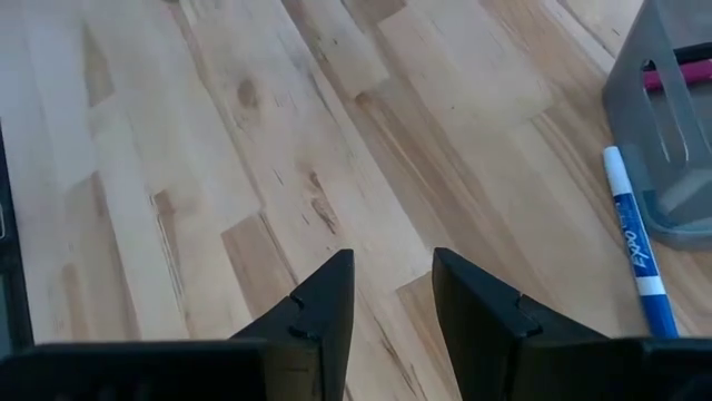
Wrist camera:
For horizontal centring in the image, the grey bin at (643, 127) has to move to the left.
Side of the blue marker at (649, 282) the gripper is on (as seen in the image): left
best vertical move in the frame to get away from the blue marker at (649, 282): up
